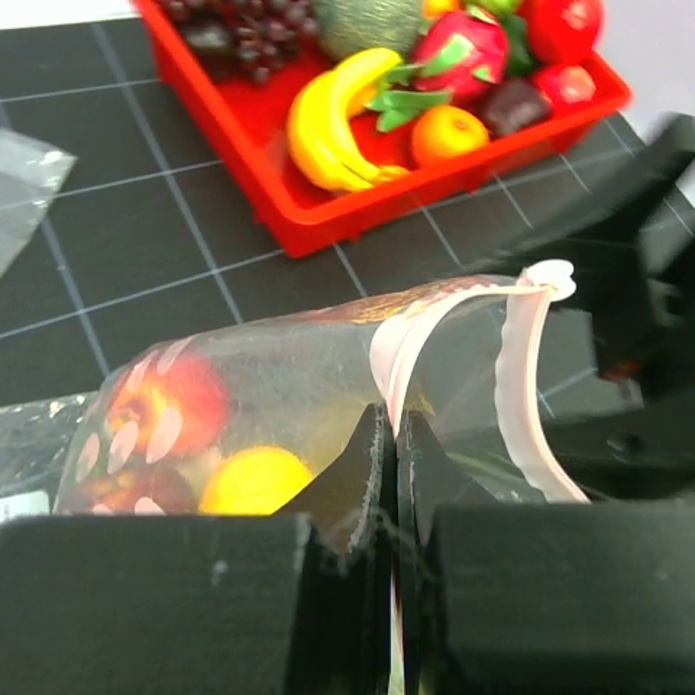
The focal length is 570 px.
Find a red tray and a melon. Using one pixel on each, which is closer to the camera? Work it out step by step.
Red tray: at (314, 225), depth: about 42.5 cm
Melon: at (354, 25), depth: about 52.8 cm
Depths: 42.5 < 52.8
Closer: red tray
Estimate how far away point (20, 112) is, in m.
0.477
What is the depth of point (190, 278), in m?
0.459
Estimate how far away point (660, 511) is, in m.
0.034
